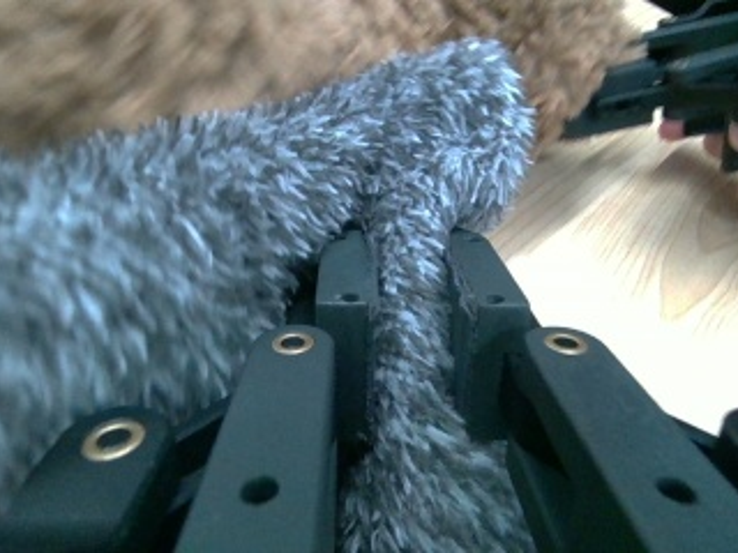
So how far away from us is the surface at (492, 171) in this picture?
Answer: approx. 11.8cm
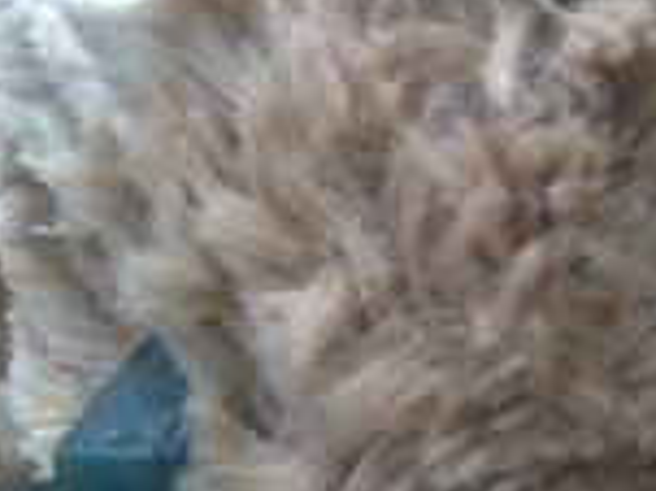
So how far away from us is the surface at (154, 15) in this picture?
Answer: approx. 7.6cm
